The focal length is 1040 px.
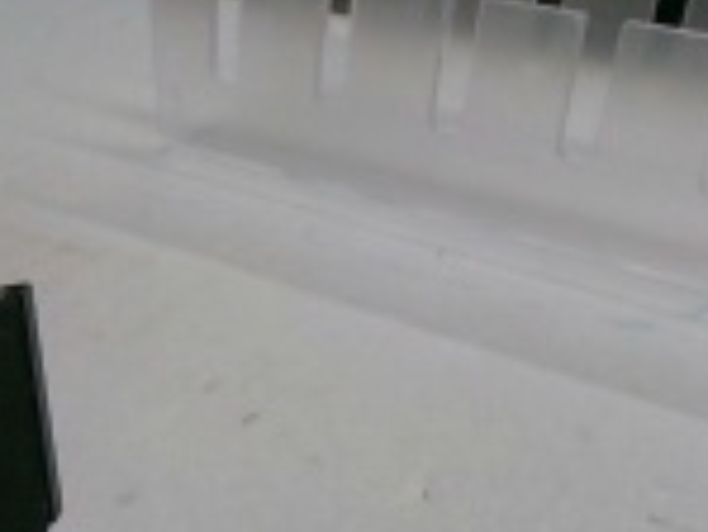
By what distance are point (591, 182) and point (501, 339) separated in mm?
56

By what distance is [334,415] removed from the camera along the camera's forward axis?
0.220m

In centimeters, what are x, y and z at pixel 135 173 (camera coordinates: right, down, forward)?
(-6.8, -2.9, 33.1)

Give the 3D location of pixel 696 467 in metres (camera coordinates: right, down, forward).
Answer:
(0.069, 0.041, 0.204)

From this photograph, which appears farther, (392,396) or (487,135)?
(487,135)

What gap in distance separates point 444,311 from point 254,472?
75 millimetres

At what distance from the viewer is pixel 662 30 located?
9.65 inches

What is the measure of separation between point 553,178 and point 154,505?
14.3 cm

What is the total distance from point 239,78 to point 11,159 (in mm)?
80

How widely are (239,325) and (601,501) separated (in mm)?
98

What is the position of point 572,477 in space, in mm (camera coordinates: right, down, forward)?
(44, 42, 202)

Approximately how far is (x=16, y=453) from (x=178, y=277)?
0.187 meters

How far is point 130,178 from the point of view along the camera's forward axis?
326 millimetres

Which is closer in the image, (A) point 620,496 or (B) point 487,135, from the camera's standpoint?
(A) point 620,496

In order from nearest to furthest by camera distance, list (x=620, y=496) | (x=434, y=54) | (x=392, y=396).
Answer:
(x=620, y=496)
(x=392, y=396)
(x=434, y=54)

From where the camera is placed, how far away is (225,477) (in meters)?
0.202

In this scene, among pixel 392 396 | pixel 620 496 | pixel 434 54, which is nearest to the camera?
pixel 620 496

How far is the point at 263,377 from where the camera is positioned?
231mm

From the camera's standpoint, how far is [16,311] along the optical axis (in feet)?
0.288

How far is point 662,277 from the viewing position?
0.273 meters

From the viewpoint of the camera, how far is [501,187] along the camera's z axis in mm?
291

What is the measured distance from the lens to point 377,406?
0.222 metres
